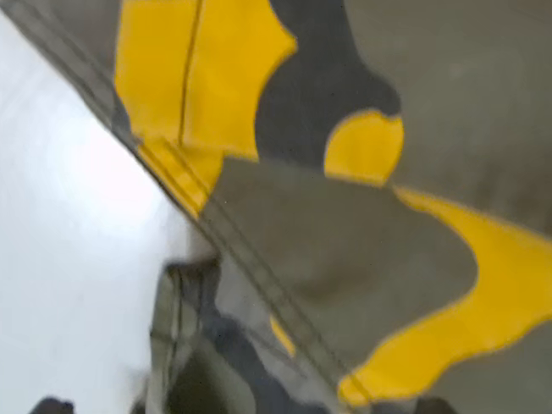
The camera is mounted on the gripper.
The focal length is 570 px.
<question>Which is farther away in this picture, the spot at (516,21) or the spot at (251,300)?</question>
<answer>The spot at (251,300).</answer>
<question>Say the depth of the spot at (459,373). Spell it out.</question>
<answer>Twenty-one centimetres.</answer>
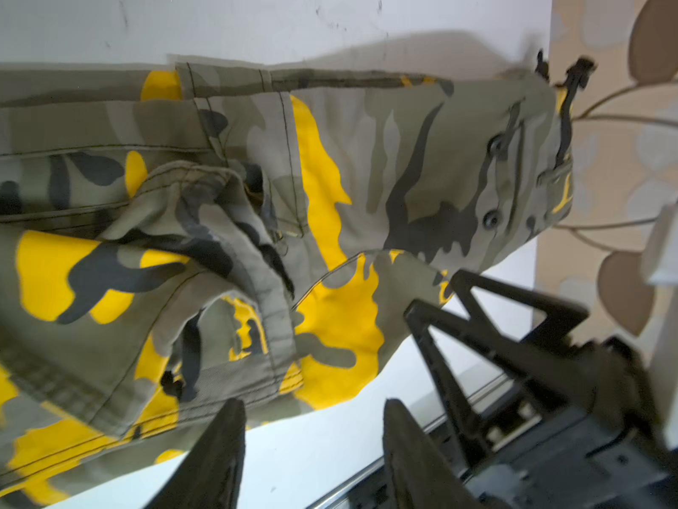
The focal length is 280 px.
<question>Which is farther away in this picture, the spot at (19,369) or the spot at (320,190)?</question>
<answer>The spot at (320,190).</answer>
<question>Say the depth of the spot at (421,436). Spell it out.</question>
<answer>Eight centimetres.</answer>
